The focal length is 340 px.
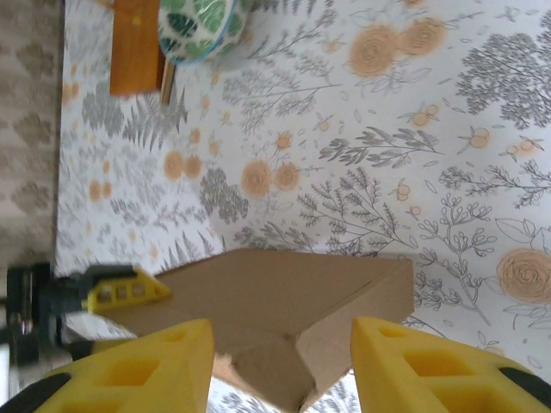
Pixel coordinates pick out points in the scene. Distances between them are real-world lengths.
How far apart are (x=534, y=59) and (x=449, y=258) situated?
0.507 ft

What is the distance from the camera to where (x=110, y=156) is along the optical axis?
1.816 feet

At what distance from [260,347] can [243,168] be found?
0.897 ft

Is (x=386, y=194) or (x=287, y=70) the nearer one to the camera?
(x=386, y=194)

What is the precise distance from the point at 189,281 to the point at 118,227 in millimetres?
319

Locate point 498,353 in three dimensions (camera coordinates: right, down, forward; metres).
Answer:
(0.165, 0.110, 0.248)

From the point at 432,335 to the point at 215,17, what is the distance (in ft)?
1.387

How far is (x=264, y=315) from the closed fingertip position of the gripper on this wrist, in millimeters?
98

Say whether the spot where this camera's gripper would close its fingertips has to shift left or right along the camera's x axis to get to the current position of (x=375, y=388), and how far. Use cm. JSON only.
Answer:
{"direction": "right", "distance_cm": 2.0}

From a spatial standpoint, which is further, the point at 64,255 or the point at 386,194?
the point at 64,255

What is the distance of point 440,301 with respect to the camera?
10.66 inches

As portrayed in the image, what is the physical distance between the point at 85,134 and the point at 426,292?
60.7 cm

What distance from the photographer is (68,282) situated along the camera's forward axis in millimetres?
224

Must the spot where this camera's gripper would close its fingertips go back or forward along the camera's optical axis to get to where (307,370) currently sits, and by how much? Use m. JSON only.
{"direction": "forward", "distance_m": 0.051}

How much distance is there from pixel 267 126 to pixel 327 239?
0.458ft

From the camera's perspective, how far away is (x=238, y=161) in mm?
392

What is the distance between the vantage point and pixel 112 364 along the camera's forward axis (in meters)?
0.069

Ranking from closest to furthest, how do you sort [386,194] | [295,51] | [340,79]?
1. [386,194]
2. [340,79]
3. [295,51]

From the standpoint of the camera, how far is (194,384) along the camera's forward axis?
7.5cm

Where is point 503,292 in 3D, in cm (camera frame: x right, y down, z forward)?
(16.7, 6.4, 24.6)

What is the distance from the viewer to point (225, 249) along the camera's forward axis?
406 millimetres

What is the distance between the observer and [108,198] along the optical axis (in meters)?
0.559

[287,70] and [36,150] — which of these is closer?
[287,70]

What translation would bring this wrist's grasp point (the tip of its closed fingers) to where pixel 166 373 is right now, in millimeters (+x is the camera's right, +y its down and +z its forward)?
(-23, -3, -29)

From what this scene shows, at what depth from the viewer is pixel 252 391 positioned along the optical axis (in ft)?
0.425

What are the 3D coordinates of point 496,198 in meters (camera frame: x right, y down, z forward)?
(0.163, -0.006, 0.248)

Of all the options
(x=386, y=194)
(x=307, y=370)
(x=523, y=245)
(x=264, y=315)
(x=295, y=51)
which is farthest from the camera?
(x=295, y=51)
